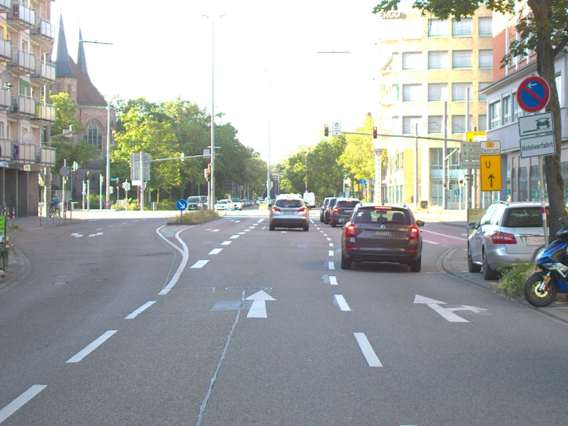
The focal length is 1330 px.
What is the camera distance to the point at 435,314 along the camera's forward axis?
17049 millimetres

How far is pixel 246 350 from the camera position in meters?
12.7

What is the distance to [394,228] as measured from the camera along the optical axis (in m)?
27.4

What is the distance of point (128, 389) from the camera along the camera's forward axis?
10315 millimetres

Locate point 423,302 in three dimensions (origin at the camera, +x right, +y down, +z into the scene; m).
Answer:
(2.00, 1.27, 19.07)

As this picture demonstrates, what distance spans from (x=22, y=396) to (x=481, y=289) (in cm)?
1300

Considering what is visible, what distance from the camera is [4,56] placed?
74371 mm

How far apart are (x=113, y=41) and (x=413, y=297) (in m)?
43.4

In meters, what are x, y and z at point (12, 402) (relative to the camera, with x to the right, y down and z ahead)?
(-2.00, 1.39, 9.82)

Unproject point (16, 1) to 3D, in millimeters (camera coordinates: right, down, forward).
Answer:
(-15065, -11840, 74768)

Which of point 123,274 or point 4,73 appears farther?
point 4,73

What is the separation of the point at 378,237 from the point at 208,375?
16759 mm

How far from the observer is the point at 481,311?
1774 cm

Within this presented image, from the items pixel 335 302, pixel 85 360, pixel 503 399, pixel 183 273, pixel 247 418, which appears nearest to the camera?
pixel 247 418

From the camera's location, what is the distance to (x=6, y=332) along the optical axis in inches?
604

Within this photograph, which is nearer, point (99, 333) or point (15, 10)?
point (99, 333)

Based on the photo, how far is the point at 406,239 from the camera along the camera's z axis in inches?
1084

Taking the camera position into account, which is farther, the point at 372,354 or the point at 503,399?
the point at 372,354

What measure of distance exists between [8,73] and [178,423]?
70469 millimetres

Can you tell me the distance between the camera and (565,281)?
18.5 metres

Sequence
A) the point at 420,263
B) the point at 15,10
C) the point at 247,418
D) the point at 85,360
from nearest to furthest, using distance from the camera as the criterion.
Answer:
the point at 247,418 < the point at 85,360 < the point at 420,263 < the point at 15,10

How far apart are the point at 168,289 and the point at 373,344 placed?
8.56m

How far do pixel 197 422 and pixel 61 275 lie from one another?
62.0ft
